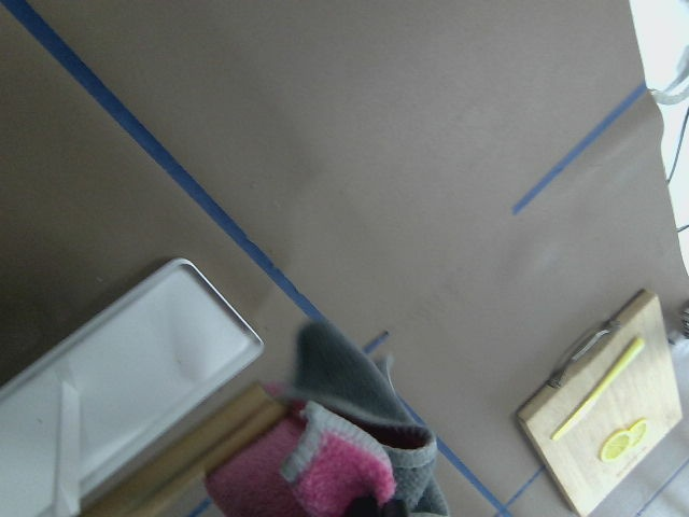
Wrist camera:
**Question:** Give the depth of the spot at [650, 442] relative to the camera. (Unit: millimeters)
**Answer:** roughly 800 mm

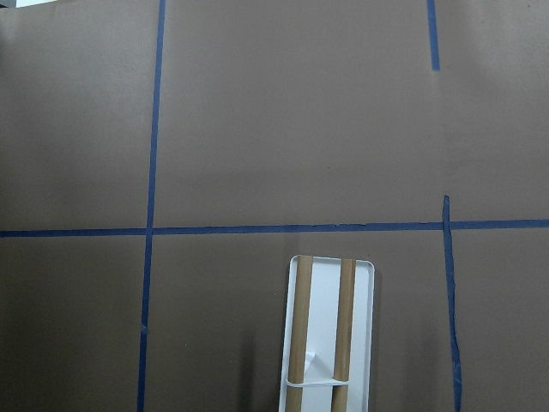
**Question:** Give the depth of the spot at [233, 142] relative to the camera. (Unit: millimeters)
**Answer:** roughly 574 mm

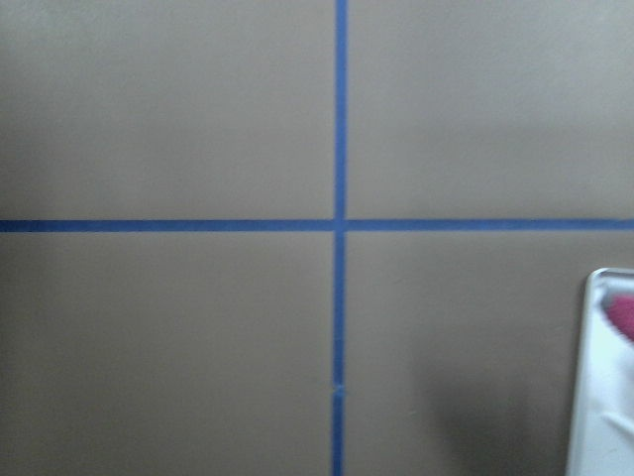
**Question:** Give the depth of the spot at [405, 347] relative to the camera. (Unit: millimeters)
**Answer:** roughly 386 mm

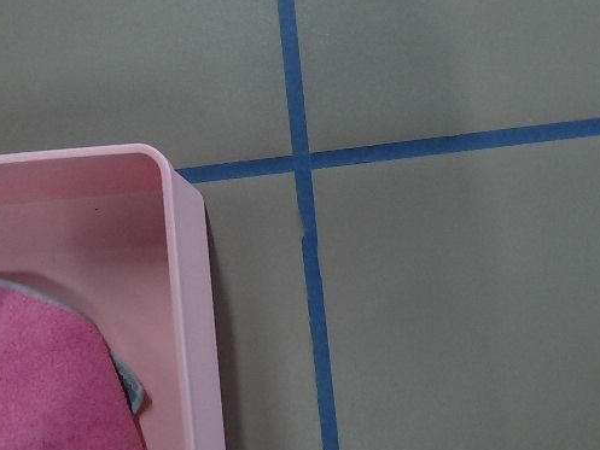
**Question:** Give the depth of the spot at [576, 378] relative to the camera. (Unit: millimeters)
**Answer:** roughly 337 mm

